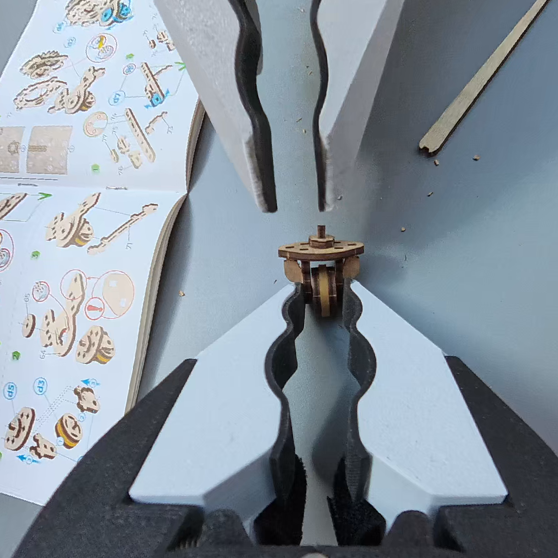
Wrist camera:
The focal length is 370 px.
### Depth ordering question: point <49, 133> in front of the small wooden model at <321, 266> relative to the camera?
No

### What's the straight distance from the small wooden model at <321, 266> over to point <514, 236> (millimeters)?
approx 79 mm

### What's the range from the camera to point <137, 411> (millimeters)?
Approximately 82 mm.

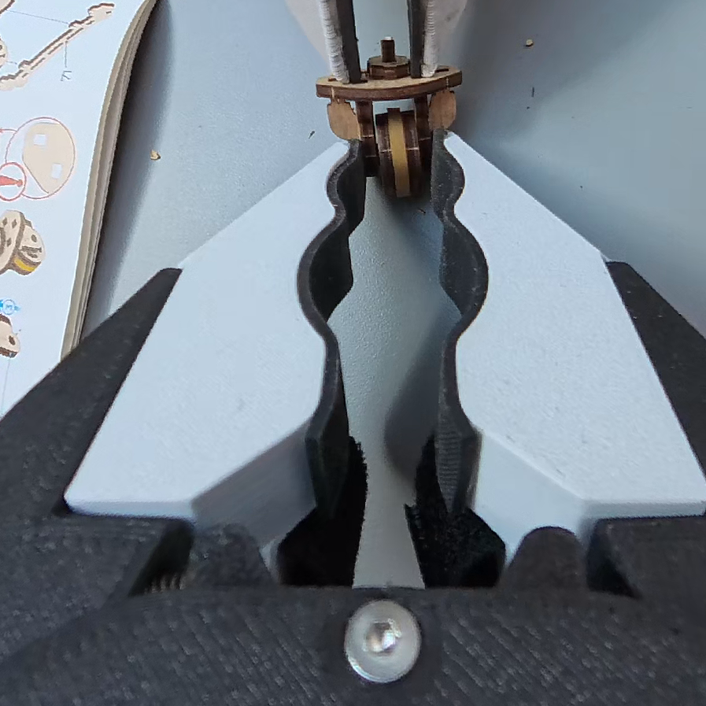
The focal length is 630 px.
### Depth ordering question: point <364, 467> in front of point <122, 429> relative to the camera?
No

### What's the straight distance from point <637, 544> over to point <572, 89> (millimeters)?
approx 111 mm

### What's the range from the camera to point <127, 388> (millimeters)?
Approximately 82 mm.

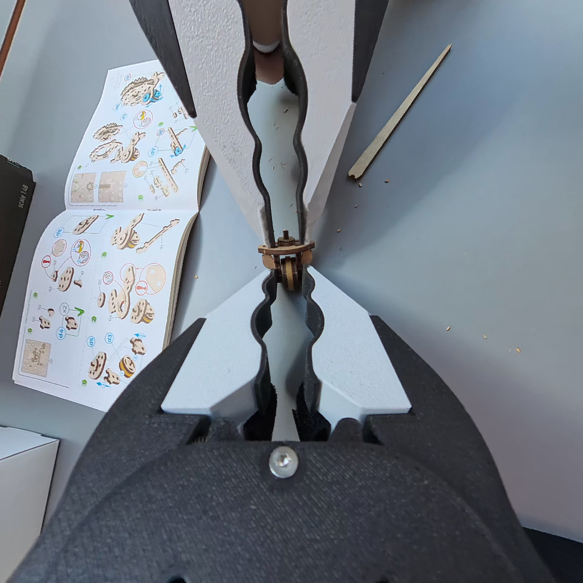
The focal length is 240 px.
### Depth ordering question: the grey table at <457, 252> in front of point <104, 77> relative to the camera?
Yes

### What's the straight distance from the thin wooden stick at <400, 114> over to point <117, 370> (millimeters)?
approx 259 mm

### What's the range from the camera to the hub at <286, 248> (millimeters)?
Approximately 132 mm.

